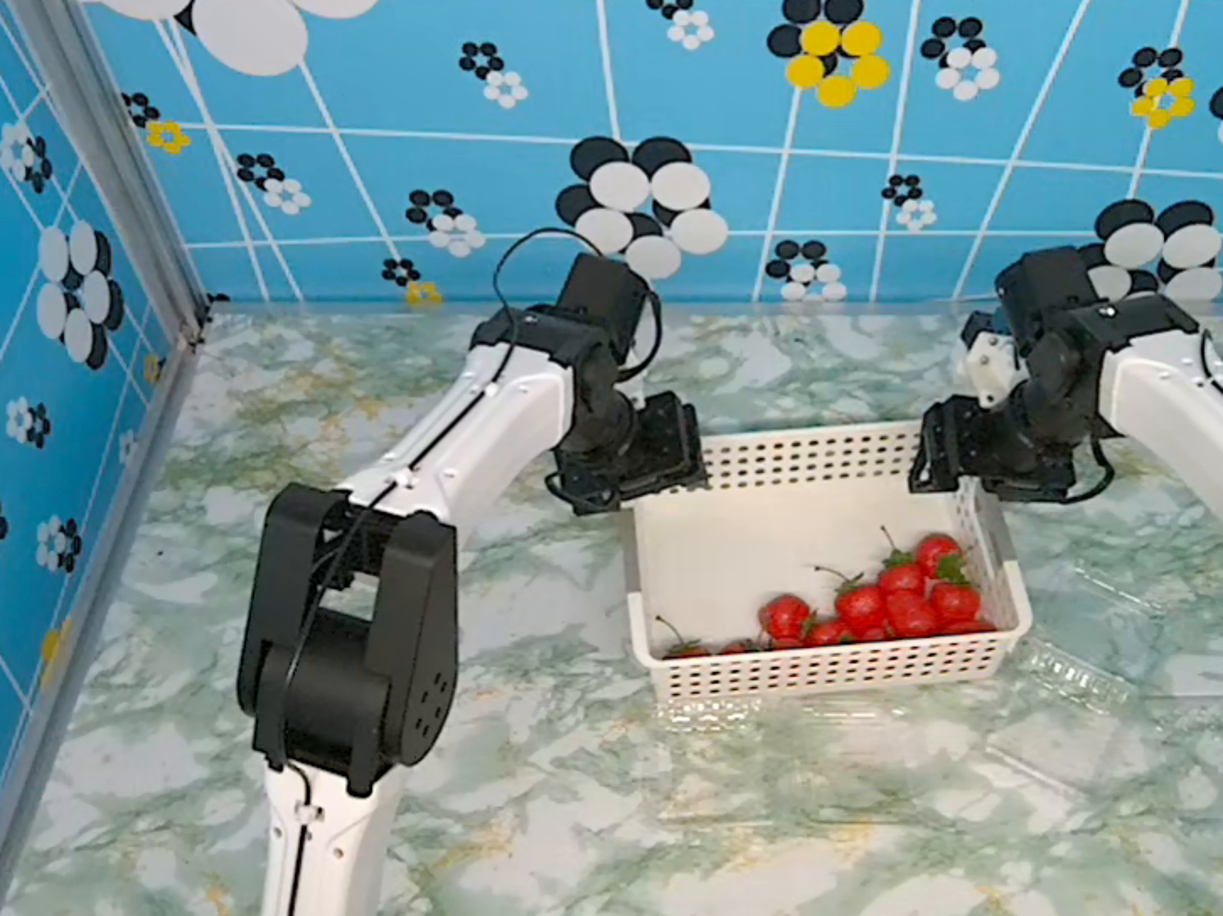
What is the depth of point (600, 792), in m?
0.922
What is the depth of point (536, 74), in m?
1.074
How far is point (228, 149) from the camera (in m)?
1.122
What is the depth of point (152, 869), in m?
0.884
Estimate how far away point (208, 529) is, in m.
1.073
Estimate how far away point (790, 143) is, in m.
1.123
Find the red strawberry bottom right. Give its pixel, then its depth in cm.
(954, 608), 98.5 cm
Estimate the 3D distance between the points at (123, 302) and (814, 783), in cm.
77.2
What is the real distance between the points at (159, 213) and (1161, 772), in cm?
100.0
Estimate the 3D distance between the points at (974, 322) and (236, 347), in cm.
70.4
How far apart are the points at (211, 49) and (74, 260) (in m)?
0.220
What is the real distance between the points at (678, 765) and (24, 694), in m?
0.538
